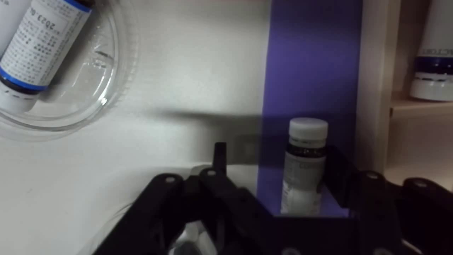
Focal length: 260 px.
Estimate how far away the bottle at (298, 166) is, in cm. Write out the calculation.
True size ≈ 2.3 cm
Edge pixels: (284, 165), (323, 169)
Apparent size = sqrt((323 - 284)^2 + (169 - 165)^2) = 39 px
Distance from the camera = focal length * true size / apparent size = 260 * 2.3 / 39 = 15.3 cm
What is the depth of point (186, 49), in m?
0.159
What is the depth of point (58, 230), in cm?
19.5
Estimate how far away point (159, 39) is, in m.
0.158
